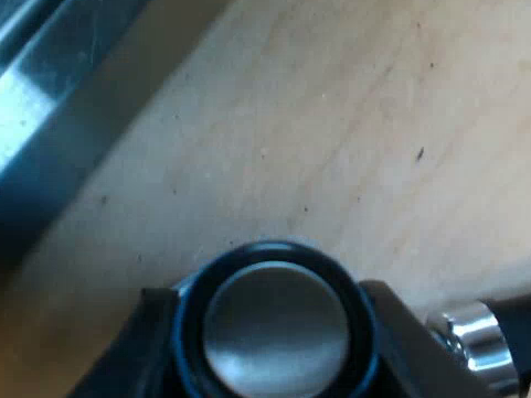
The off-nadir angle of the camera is 12°.
